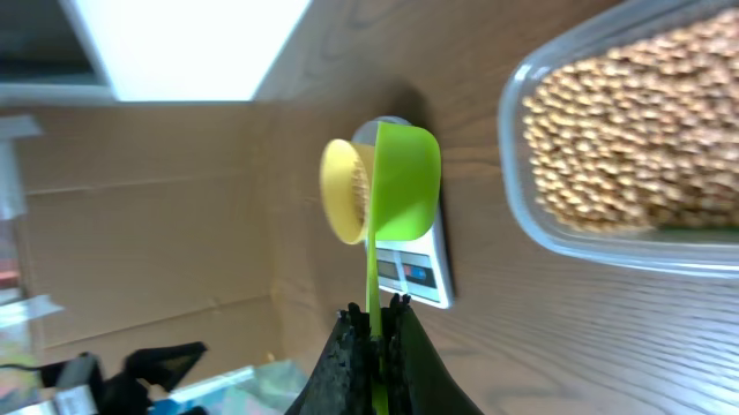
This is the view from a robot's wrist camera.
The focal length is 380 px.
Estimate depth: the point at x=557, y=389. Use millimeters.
The estimated depth of the point at x=557, y=389 from the camera is 308mm.
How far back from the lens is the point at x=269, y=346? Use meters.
The estimated depth of the point at x=269, y=346 from the camera is 1.169m.
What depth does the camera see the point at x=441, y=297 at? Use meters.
The point at x=441, y=297 is at a depth of 0.403m.
